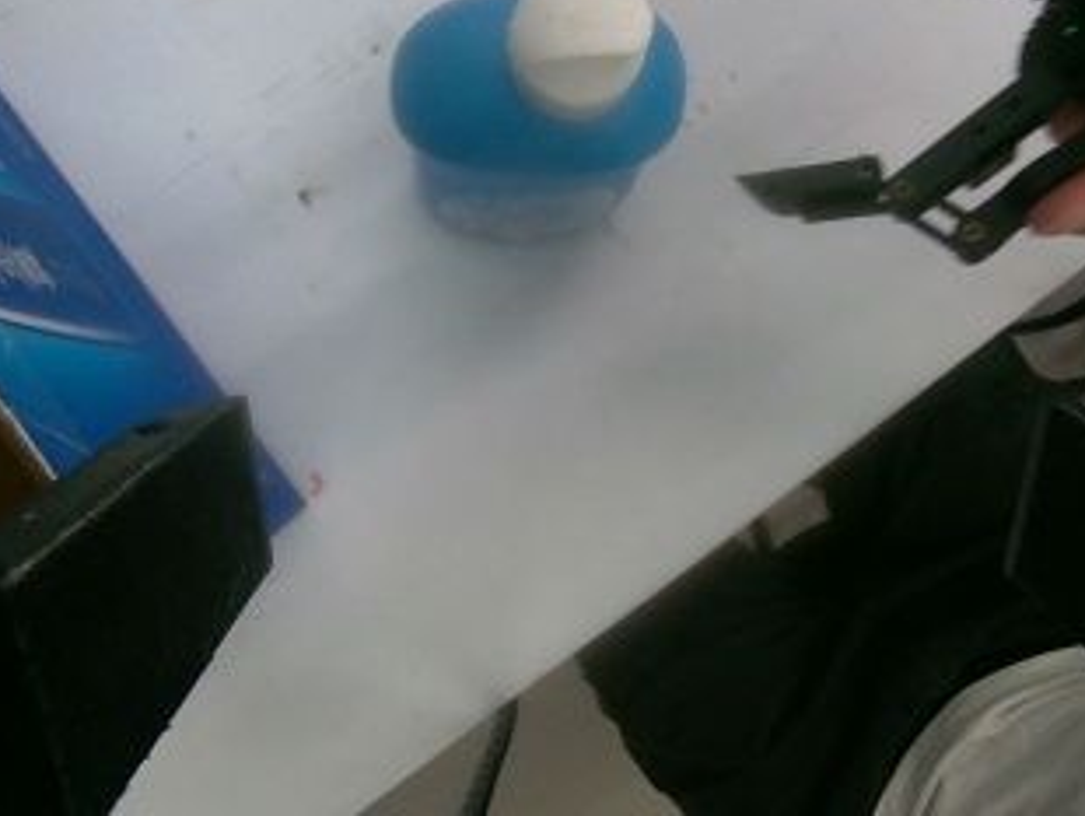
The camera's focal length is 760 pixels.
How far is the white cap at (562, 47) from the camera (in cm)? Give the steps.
Physical span ≈ 3.2 cm
Edges: (509, 47), (645, 47)
Apparent span = 645 − 509 = 136 px
Depth = focal length × physical span ÷ apparent span = 760 × 3.2 ÷ 136 = 17.9 cm
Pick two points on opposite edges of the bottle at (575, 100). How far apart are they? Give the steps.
Physical span ≈ 7.9 cm
Edges: (406, 137), (683, 78)
Apparent span = √((683 − 406)² + (137 − 78)²) = 283 px
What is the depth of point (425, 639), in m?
0.377
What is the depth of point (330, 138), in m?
0.355
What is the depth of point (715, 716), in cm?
51.9
